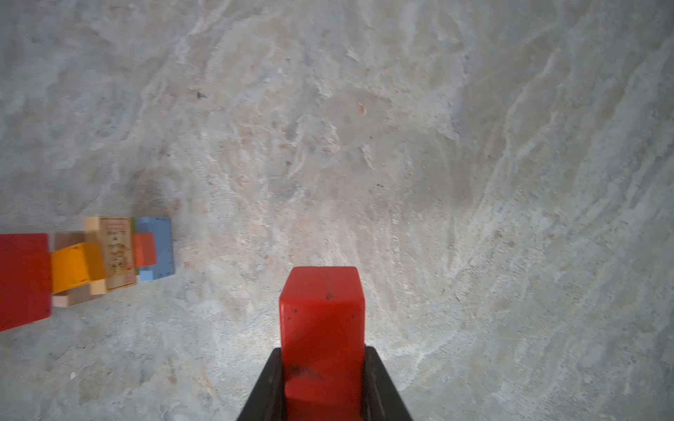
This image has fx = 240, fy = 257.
> Could you estimate how far the red block seen at (x=322, y=309) is from the camera? Tell me briefly.
7.8 cm or so.
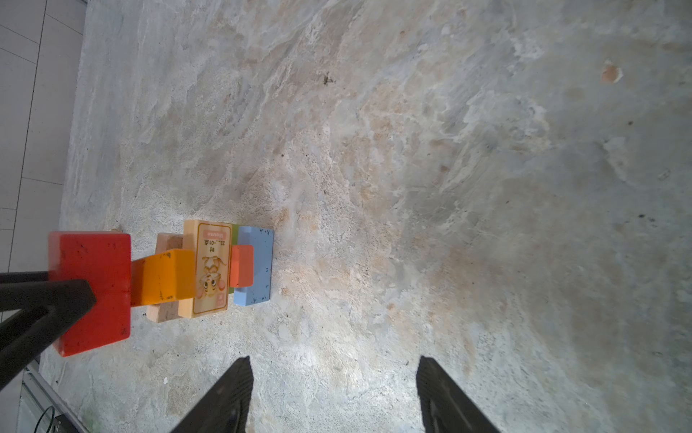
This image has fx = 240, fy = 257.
> Could you estimate how far the tower seen at (x=209, y=270) is from the camera? Tell me briefly.
16.6 cm or so.
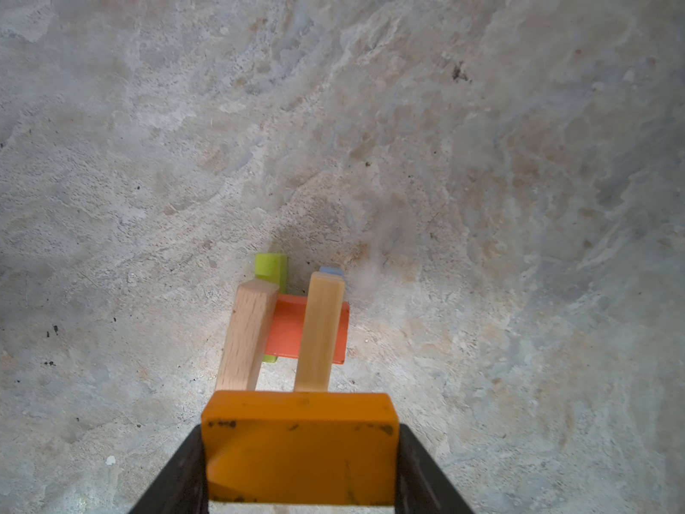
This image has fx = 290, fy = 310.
> Could you estimate how far the surface at (x=408, y=104) is from the camera? Tell me briefly.
19.2 cm or so.
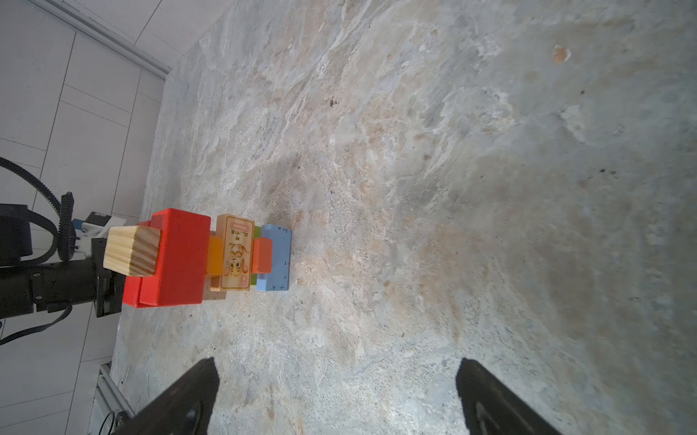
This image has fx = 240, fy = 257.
> Could you estimate how far the tower seen at (x=180, y=260) is from the camera? Tell me briefly.
16.6 cm or so.
